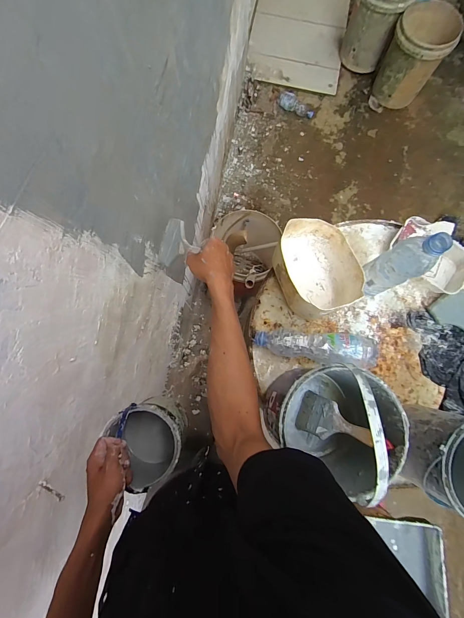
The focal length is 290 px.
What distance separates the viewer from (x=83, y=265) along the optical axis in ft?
1.42

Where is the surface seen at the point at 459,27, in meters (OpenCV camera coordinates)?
(1.258, -1.556, 1.613)

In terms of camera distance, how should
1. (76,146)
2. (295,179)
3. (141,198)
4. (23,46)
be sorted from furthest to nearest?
(295,179)
(141,198)
(76,146)
(23,46)

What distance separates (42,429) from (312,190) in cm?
181.2

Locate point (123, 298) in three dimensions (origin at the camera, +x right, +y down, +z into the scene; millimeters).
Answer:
(-226, -21, 605)

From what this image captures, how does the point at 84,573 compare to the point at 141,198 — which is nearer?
the point at 84,573

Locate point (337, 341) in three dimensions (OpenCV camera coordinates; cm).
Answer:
(20.6, 6.3, 57.0)

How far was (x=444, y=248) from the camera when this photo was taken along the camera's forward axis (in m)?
0.44

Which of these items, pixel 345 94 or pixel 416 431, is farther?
pixel 345 94

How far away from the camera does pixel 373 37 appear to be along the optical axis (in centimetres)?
176.8

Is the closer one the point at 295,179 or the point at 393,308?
the point at 393,308

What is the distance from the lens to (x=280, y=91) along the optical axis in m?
1.93

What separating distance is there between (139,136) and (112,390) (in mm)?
524

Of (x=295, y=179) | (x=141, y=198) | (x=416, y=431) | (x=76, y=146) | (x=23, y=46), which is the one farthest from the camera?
(x=295, y=179)

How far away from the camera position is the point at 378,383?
0.44 meters

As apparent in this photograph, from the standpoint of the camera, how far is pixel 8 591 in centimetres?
40.7

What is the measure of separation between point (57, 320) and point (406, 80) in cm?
235.2

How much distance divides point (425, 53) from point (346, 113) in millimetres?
461

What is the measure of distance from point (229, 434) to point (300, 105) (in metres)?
2.15

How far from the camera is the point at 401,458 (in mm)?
414

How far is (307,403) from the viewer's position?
585 millimetres

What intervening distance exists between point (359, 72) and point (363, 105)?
239 mm

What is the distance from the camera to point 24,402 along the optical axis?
362mm
